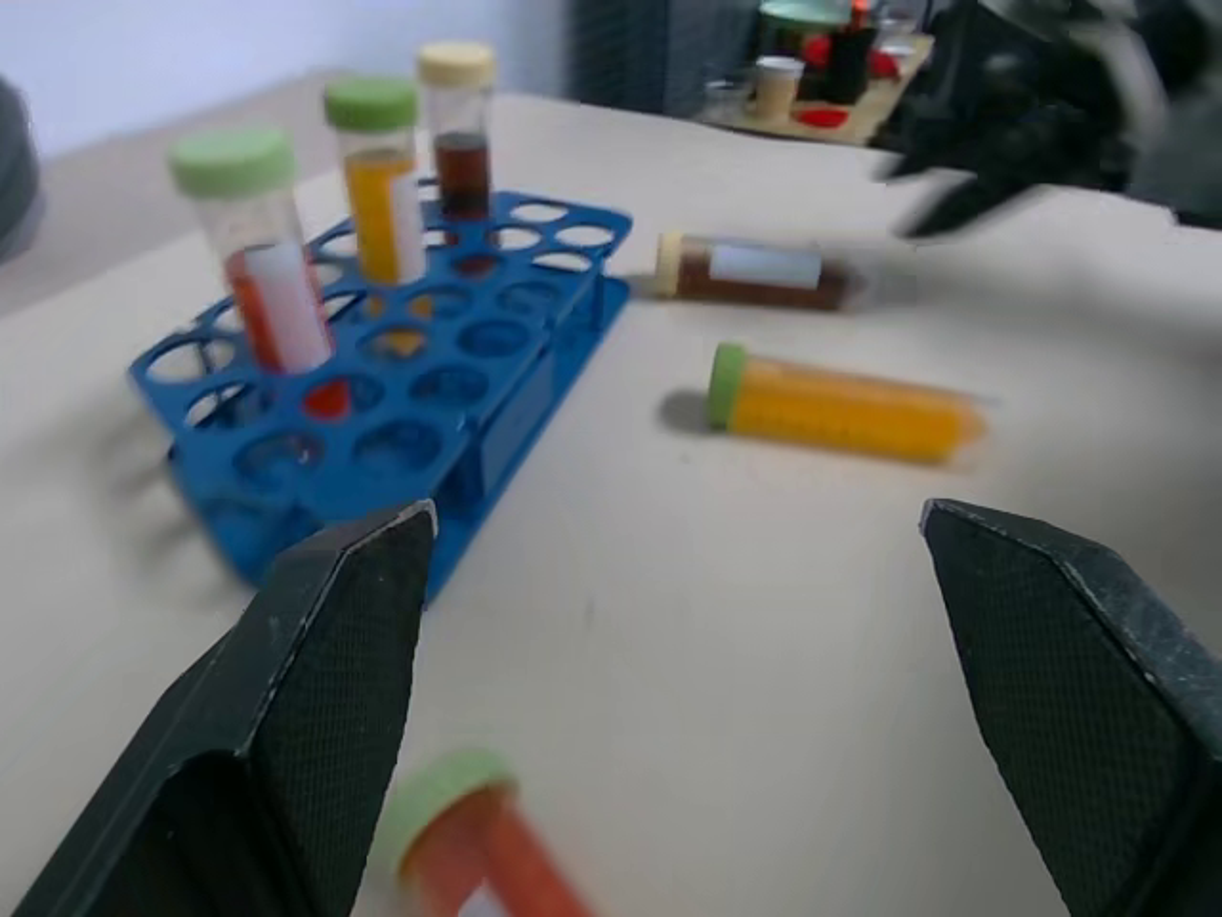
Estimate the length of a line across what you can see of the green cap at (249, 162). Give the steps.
Actual size: about 3.5 cm
Edges: (171, 167), (293, 160)
Apparent size = sqrt((293 - 171)^2 + (167 - 160)^2) = 122 px
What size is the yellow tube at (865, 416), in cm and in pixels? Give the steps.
Actual size: about 10.7 cm
Edges: (711, 383), (974, 441)
Apparent size = sqrt((974 - 711)^2 + (441 - 383)^2) = 269 px
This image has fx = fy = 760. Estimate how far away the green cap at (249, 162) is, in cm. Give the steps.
Distance from the camera = focal length * actual size / apparent size = 760 * 3.5 / 122 = 21.8 cm
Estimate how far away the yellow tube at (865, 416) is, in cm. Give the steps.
Distance from the camera = focal length * actual size / apparent size = 760 * 10.7 / 269 = 30.2 cm
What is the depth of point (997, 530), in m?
0.084
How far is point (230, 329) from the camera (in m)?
0.277
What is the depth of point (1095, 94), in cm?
31.3
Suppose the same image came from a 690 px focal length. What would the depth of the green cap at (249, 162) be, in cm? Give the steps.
Distance from the camera = focal length * actual size / apparent size = 690 * 3.5 / 122 = 19.8 cm
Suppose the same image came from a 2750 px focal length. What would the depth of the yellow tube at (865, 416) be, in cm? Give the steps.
Distance from the camera = focal length * actual size / apparent size = 2750 * 10.7 / 269 = 109.4 cm
